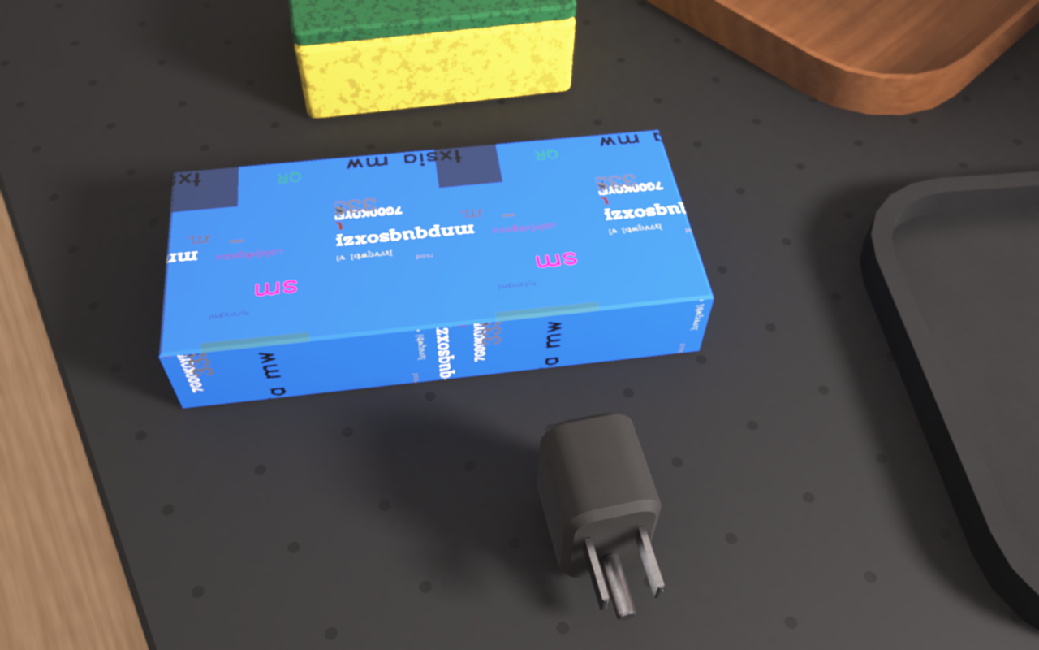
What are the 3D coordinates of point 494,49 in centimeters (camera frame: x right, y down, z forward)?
(-0.8, -9.1, 33.4)

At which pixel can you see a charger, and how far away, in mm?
(600, 504), 222 mm

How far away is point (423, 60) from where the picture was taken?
0.332 m

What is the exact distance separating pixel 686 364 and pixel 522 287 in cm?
5.4

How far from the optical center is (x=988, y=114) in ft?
1.161

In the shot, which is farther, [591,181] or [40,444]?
[40,444]

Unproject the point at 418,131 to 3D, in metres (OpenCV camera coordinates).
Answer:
(-0.034, -0.066, 0.343)

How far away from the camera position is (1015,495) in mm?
262

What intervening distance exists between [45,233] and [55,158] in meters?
0.033

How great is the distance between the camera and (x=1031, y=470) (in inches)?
10.47

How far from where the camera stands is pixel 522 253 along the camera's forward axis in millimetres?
277

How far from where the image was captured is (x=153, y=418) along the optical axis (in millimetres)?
274

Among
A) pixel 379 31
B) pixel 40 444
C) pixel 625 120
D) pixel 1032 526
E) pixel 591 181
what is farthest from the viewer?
pixel 40 444

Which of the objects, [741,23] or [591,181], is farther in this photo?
[741,23]

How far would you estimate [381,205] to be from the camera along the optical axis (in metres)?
0.287

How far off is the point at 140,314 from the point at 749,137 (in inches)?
8.08

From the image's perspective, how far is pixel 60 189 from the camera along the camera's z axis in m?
0.324

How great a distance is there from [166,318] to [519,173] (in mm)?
107
